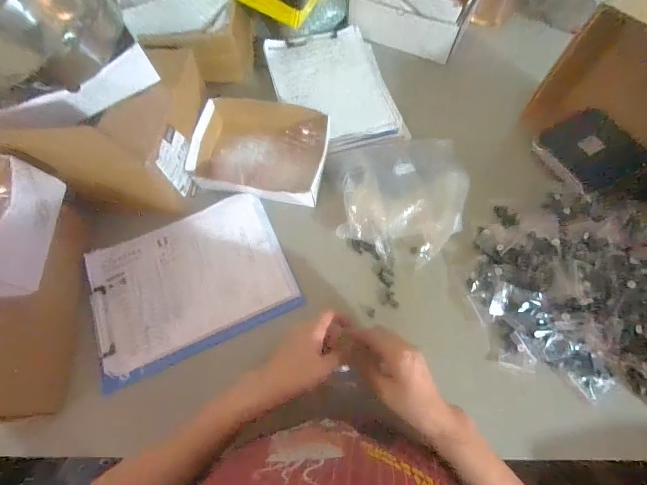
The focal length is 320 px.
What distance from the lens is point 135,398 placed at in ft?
1.50

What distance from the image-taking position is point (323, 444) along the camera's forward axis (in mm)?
276

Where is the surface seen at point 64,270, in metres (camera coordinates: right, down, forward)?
(-0.389, 0.042, 0.485)

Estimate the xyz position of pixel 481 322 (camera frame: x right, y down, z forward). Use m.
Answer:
(0.237, 0.120, 0.487)

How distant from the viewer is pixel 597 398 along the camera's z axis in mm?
443

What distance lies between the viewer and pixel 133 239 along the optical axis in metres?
0.55

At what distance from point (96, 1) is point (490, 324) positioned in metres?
0.71

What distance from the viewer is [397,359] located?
372 mm

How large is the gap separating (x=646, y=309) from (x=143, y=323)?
2.378ft

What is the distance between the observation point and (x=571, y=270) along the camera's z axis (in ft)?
1.48

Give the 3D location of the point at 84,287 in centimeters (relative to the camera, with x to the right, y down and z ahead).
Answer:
(-38.3, 7.2, 51.8)

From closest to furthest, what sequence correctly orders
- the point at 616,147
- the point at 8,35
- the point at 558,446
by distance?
the point at 558,446 → the point at 8,35 → the point at 616,147

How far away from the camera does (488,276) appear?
1.661 feet

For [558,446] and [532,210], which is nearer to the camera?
[558,446]

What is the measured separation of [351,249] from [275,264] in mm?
128

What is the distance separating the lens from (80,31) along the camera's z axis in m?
0.42

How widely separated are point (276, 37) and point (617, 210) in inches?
28.83

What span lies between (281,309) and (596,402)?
1.496 feet

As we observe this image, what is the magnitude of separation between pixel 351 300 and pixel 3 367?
1.470 feet

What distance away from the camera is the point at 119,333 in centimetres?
48.6

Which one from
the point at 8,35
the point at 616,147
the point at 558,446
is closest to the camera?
the point at 558,446

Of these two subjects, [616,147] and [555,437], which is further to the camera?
[616,147]

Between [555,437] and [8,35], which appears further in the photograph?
[8,35]
